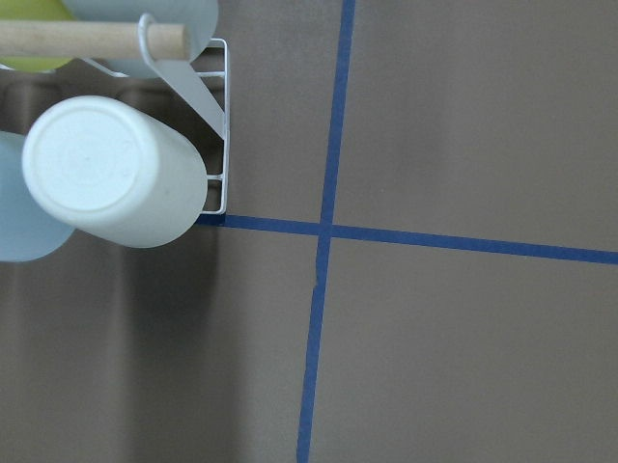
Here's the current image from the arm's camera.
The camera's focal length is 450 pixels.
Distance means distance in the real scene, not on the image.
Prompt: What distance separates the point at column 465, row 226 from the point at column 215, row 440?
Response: 25.8 centimetres.

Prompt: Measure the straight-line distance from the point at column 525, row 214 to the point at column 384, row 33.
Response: 18.1 centimetres.

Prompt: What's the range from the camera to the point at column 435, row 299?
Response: 35.2 centimetres.

